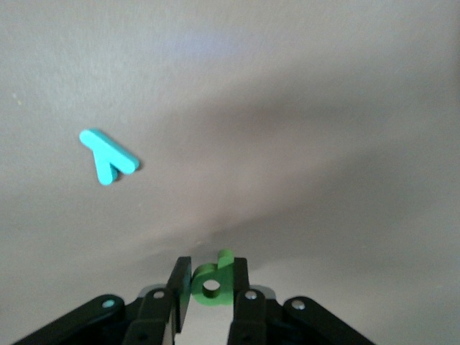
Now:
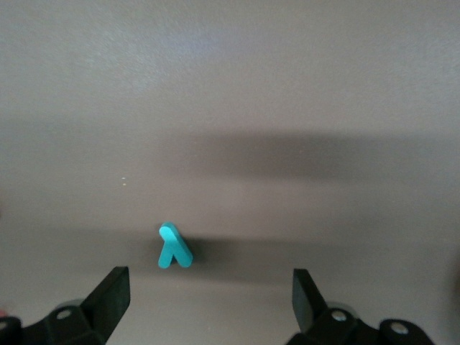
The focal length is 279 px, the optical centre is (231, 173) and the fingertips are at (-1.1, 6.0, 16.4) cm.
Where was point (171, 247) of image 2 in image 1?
[103, 154]
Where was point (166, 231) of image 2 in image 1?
[90, 137]
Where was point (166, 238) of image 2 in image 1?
[93, 146]
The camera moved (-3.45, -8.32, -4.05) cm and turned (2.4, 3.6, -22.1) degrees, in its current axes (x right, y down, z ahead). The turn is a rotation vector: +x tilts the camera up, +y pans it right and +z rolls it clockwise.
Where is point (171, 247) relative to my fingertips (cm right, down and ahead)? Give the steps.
In image 1: (103, 154)
Lens distortion: small
With the camera's turn undone = (103, 154) rotated by (-2.4, -3.6, 22.1) degrees = (97, 114)
Disparity in y = 114 − 247 = -133 px
Pixels from centre = 114 − 173 = -59 px
Depth = (focal length × move down − pixels from centre × move ahead) / disparity = (279 × (-8.32) − (-59) × (-4.05)) / (-133) = (-2321.28 − 238.95) / (-133) = -2560.23 / (-133) = 19.2 cm
Right of the camera = (x − centre x) × depth / focal length = (171 − 231) × 19.2 / 279 = -4.1 cm
Down from the camera = (y − centre y) × depth / focal length = (247 − 173) × 19.2 / 279 = 5.1 cm
Offset = (right, down, depth) − fingertips = (-4.1, 5.1, 19.2) − (-1.1, 6.0, 16.4) = (-3.0, -0.9, 2.8) cm
Is that point where the fingertips would close? no
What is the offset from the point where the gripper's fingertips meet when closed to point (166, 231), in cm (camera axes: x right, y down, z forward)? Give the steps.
In image 1: (90, 137)
Lens distortion: small
With the camera's turn undone = (90, 137) rotated by (-2.4, -3.6, 22.1) degrees = (92, 93)
Disparity in y = 93 − 231 = -138 px
Pixels from centre = 93 − 173 = -80 px
Depth = (focal length × move down − pixels from centre × move ahead) / disparity = (279 × (-8.32) − (-80) × (-4.05)) / (-138) = (-2321.28 − 324) / (-138) = -2645.28 / (-138) = 19.2 cm
Right of the camera = (x − centre x) × depth / focal length = (166 − 231) × 19.2 / 279 = -4.5 cm
Down from the camera = (y − centre y) × depth / focal length = (231 − 173) × 19.2 / 279 = 4.0 cm
Offset = (right, down, depth) − fingertips = (-4.5, 4.0, 19.2) − (-1.1, 6.0, 16.4) = (-3.4, -2.0, 2.8) cm
Is that point where the fingertips would close? no
